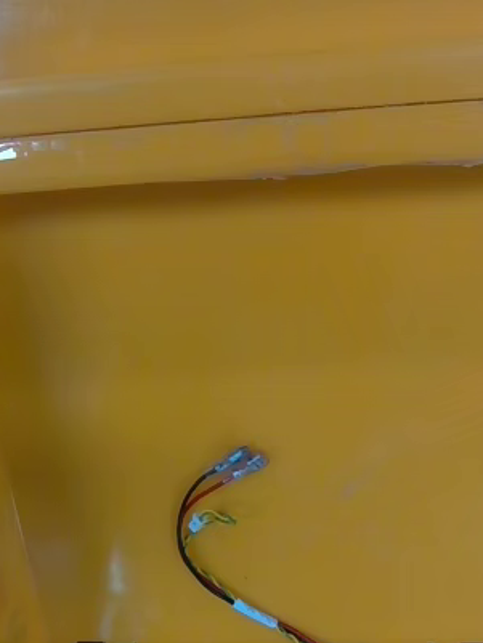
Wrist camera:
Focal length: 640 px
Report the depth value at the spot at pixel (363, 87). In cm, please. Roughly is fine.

about 17cm

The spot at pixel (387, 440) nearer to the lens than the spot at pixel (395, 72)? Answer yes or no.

no

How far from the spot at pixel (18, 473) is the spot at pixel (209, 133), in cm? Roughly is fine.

about 19cm

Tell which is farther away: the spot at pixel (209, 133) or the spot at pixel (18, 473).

the spot at pixel (18, 473)

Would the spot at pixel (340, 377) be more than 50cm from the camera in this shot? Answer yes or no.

no

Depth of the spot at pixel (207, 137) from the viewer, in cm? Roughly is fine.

about 18cm

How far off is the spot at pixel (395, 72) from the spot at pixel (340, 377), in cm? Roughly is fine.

about 13cm

